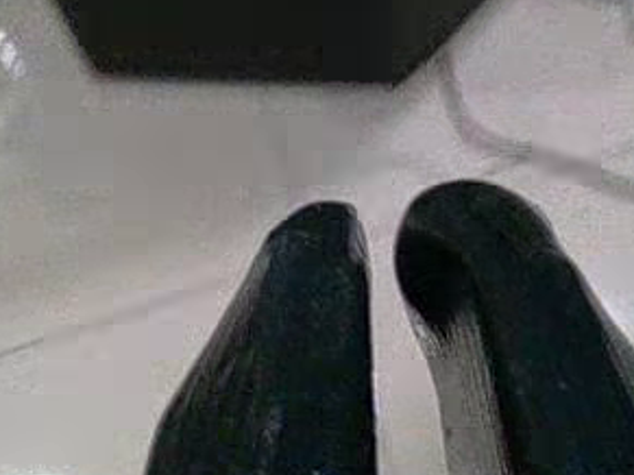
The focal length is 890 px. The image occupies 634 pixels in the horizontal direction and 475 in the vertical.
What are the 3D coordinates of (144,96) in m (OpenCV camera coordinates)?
(-0.203, -0.166, 1.055)

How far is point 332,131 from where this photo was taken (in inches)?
38.56

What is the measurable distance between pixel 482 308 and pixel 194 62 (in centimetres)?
97.1

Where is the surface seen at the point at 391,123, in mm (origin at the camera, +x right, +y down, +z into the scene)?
(81, -125, 971)

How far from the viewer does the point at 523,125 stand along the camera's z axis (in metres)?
0.941

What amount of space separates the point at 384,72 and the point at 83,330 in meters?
0.413

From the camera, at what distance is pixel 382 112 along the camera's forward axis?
3.227 ft

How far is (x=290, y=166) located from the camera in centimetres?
96.3

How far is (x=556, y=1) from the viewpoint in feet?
3.374

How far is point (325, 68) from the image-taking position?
982 millimetres

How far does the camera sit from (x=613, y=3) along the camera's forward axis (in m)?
1.012

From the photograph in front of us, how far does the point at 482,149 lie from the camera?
93.4 cm

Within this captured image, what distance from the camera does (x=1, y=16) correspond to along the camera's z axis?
1.174m

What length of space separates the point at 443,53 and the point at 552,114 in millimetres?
152

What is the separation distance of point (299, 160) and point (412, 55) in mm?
170

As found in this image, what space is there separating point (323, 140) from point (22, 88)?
396 millimetres

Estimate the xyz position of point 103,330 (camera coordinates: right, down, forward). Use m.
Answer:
(-0.209, 0.090, 0.899)
